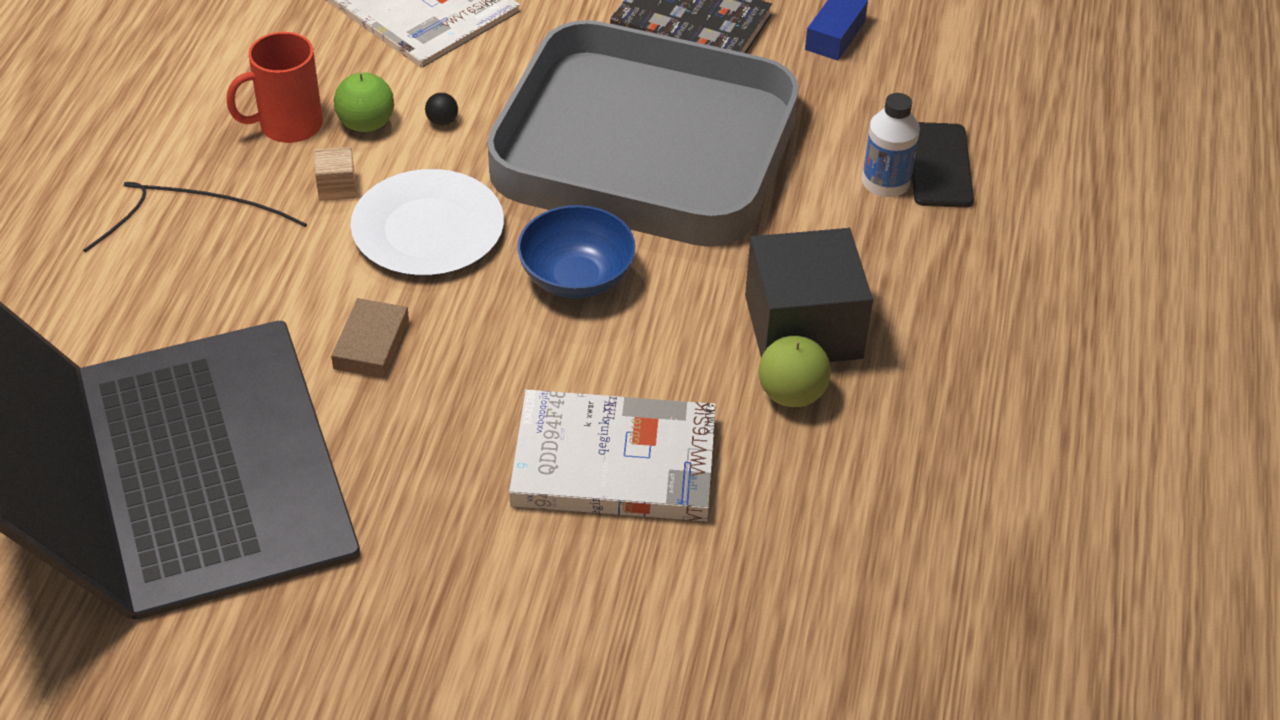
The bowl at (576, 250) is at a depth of 2.08 m.
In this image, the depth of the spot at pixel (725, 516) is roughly 1.84 m.
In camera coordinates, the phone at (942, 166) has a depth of 2.18 m.
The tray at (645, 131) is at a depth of 2.22 m.
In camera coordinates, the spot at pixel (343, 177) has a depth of 2.11 m.
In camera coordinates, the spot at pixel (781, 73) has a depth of 2.24 m.
